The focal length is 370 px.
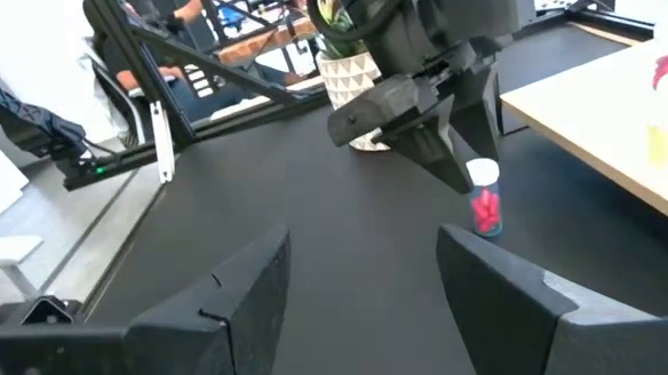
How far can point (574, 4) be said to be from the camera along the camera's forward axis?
0.621 meters

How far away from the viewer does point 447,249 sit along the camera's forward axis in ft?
0.322

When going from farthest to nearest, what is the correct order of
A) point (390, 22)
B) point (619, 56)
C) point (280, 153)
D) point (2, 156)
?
point (2, 156) → point (280, 153) → point (619, 56) → point (390, 22)

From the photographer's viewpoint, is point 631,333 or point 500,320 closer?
point 631,333

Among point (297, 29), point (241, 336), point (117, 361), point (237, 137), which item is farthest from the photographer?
point (297, 29)

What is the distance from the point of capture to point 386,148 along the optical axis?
0.468 metres

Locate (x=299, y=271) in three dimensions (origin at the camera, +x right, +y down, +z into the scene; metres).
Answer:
(-0.032, 0.077, 0.344)

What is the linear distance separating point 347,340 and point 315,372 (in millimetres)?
31

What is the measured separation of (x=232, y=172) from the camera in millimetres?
568

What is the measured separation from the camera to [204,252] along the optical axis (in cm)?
42.1

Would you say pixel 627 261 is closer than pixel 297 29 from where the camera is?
Yes

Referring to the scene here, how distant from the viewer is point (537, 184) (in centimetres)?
33.5

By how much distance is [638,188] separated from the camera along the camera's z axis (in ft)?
0.793

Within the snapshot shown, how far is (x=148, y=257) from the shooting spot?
1.467ft

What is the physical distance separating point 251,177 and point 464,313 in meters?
0.470

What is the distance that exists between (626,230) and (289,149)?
1.382 ft

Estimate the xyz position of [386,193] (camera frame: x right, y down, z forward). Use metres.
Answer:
(0.056, 0.007, 0.399)

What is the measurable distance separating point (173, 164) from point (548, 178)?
581 mm

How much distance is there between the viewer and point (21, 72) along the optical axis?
277.0 cm

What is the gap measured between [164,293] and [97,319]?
73 millimetres

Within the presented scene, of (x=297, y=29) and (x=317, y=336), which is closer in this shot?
(x=317, y=336)

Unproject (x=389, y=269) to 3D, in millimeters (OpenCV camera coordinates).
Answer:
(46, 68, 311)

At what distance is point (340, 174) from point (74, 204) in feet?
1.759
